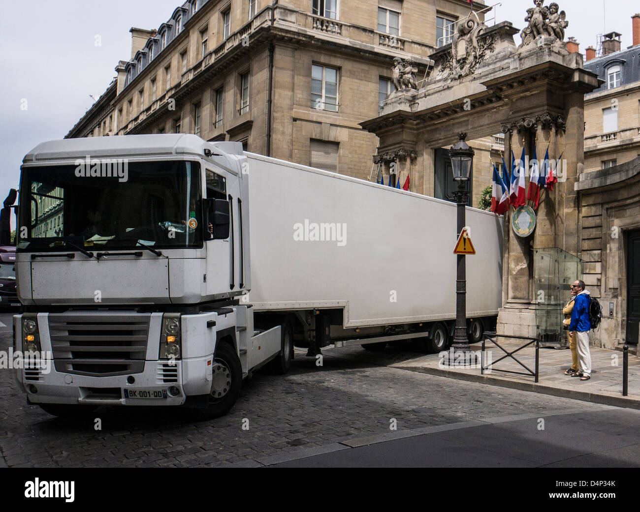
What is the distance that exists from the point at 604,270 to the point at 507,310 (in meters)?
2.87

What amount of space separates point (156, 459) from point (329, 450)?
5.41ft

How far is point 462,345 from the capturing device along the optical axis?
12258mm

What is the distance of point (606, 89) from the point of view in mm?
42219

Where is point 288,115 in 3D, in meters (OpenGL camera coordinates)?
(-1.40, 6.19, -25.50)

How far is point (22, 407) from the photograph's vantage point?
781 centimetres

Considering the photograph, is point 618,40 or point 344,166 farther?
point 618,40

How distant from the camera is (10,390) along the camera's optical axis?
9008 millimetres

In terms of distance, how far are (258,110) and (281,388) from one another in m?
18.9

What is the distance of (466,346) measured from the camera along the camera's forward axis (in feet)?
40.2

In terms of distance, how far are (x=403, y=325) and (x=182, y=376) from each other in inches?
306

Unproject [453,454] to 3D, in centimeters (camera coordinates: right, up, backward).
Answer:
(129, -192, -558)

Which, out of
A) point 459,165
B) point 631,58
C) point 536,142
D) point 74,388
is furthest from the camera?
point 631,58

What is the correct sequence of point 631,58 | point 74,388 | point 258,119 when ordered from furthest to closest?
point 631,58 → point 258,119 → point 74,388

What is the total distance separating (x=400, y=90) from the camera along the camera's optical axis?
22312mm

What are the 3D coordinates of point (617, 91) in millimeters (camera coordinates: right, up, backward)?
(20545, 11404, -39969)

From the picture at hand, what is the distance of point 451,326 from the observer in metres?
15.0

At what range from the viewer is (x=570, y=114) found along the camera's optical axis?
56.3ft

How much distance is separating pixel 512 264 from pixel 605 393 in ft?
28.8

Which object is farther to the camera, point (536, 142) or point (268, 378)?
point (536, 142)

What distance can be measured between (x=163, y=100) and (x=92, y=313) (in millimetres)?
33280

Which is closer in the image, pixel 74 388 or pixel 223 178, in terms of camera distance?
pixel 74 388

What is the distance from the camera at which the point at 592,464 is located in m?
5.34
